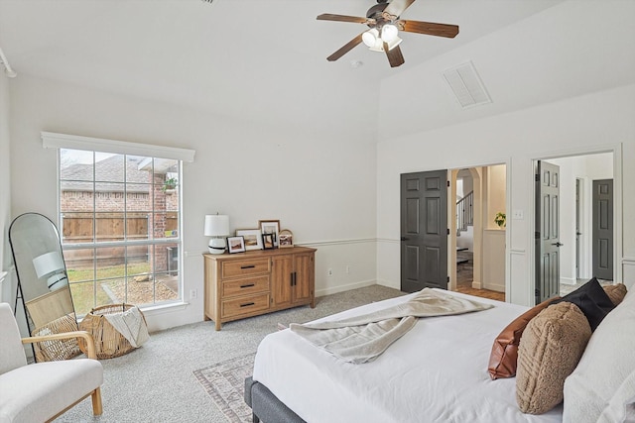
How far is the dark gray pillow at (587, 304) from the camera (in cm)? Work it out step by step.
Edge pixels: (557, 299), (594, 331)
True size ≈ 25.2 cm
Apparent size = √((594 − 557)² + (331 − 299)²) = 49 px
Focal length ≈ 320 px
Distance from the camera = focal length × true size / apparent size = 320 × 25.2 / 49 = 164.6 cm
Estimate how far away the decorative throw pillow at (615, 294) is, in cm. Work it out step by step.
Edge pixels: (604, 285), (616, 306)
True size ≈ 14.2 cm
Apparent size = √((616 − 604)² + (306 − 285)²) = 24 px
Distance from the camera = focal length × true size / apparent size = 320 × 14.2 / 24 = 189.3 cm
